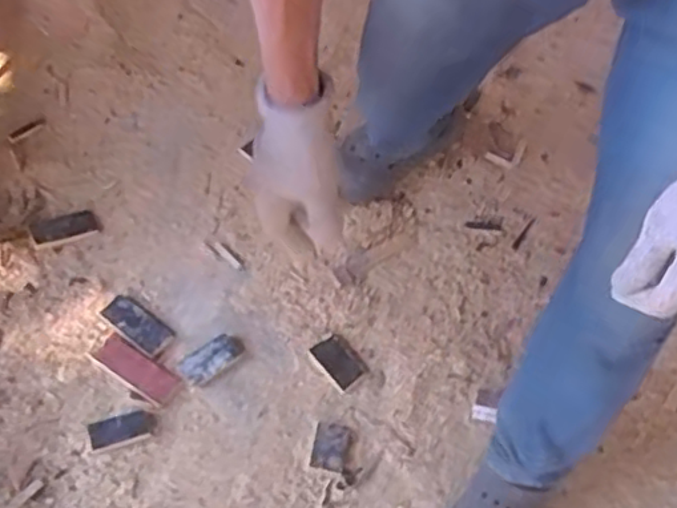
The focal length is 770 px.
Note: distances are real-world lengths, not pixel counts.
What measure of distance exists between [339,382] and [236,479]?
0.205 meters

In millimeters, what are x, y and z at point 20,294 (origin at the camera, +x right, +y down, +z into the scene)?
(-492, 63, 1191)

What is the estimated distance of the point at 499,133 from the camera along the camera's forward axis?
1392 mm

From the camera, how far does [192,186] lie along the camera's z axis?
135.0cm

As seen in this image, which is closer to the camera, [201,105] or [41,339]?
[41,339]

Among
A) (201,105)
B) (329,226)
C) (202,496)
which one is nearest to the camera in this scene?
(329,226)

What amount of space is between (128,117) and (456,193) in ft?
2.028

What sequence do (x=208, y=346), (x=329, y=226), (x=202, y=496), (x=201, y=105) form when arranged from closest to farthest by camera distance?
1. (x=329, y=226)
2. (x=202, y=496)
3. (x=208, y=346)
4. (x=201, y=105)

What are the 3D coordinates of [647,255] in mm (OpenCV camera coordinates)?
(226, 1, 566)

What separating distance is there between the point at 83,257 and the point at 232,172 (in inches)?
11.73

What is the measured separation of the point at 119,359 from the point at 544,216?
0.733m

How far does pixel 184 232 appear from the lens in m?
1.300

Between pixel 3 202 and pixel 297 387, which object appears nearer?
pixel 297 387

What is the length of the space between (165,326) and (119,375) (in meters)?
0.105

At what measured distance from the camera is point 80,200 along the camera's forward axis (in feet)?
4.332

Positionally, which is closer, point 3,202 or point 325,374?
point 325,374

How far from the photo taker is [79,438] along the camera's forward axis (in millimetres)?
1088

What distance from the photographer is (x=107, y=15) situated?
1.519 m

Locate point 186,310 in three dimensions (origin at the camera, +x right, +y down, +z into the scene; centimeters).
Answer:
(-24.0, 8.9, 121.9)

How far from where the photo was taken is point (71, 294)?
1216 mm

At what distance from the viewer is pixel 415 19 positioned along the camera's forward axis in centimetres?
77.0

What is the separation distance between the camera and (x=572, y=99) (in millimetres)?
1412

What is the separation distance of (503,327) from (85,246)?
0.691 metres
